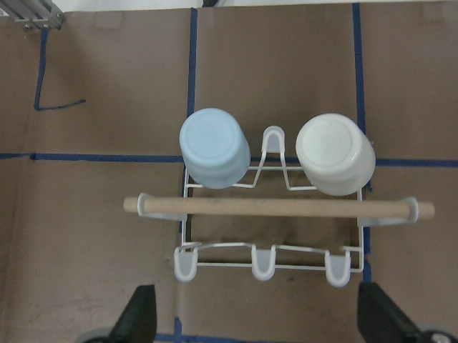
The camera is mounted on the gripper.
Input: I'd like the distance from the camera to the rack. [cm]
Output: 27.9
Input: narrower than 4 cm, the white cup @ 335,154? Reply YES or NO.
Output: NO.
Input: how far is it the rack @ 272,266 to the upturned light blue cup @ 212,146
[cm]
Output: 11.7
